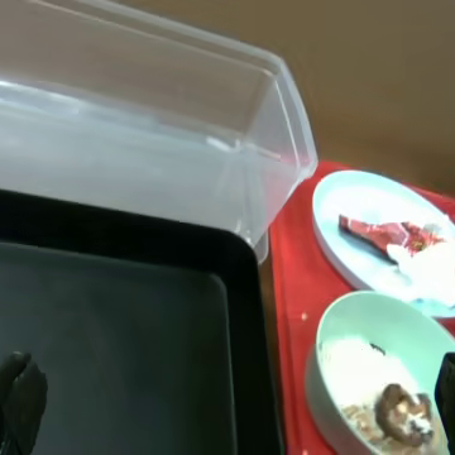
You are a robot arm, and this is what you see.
Input: If the red tray seen at column 309, row 283 swapped spots with whatever lies at the centre of the frame, would the centre item head left or right?
Output: Right
Input: If you pull the red tray seen at column 309, row 283 toward the centre of the photo, on which side of it are you, left or right?
Output: Left
